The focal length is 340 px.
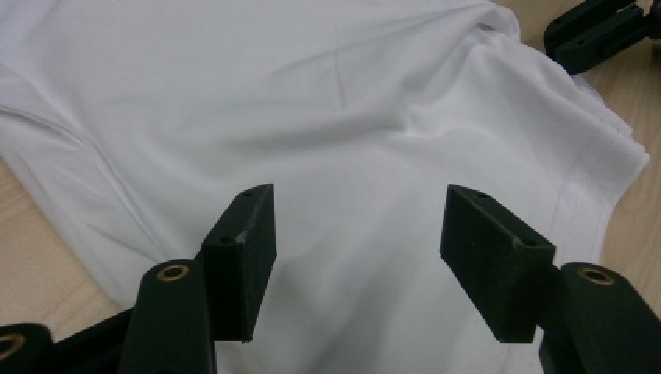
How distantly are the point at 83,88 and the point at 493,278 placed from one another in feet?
0.59

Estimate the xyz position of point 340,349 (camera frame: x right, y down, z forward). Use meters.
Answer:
(0.003, 0.056, 0.116)

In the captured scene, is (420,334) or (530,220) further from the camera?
(530,220)

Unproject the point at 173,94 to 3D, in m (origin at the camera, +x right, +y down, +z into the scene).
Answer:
(-0.074, -0.044, 0.158)

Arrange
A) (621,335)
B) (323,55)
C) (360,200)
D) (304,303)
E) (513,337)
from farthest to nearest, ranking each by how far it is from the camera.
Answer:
(323,55), (360,200), (304,303), (513,337), (621,335)

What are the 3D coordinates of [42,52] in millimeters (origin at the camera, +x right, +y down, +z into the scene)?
(-135, -63, 158)

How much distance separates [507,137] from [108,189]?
18.9 cm

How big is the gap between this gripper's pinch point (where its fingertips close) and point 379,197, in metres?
0.04

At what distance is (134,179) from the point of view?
13.4cm

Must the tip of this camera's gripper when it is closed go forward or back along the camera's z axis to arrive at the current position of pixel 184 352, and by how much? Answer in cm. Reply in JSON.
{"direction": "back", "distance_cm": 6.5}

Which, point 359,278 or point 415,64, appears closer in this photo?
point 359,278

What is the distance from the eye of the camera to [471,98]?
7.50 inches

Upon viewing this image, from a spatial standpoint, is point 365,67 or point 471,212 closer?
point 471,212

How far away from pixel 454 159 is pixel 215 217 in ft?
0.37

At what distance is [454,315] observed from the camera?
0.420 ft

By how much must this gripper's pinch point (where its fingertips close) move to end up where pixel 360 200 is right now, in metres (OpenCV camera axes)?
(0.003, -0.002, 0.033)

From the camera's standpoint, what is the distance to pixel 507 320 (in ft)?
0.24

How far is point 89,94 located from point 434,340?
0.18 m

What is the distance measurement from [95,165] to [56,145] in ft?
0.06

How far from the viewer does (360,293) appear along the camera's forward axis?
4.98 inches

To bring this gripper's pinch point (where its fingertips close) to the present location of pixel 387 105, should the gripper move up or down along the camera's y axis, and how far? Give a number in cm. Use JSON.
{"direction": "up", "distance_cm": 5.0}

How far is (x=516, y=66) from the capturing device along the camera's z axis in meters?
0.19

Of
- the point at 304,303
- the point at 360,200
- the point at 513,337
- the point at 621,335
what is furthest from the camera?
the point at 360,200

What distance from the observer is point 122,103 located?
5.95 inches

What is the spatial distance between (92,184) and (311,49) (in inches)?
4.95

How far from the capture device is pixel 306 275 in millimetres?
127

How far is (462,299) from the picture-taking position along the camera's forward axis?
13.2 cm
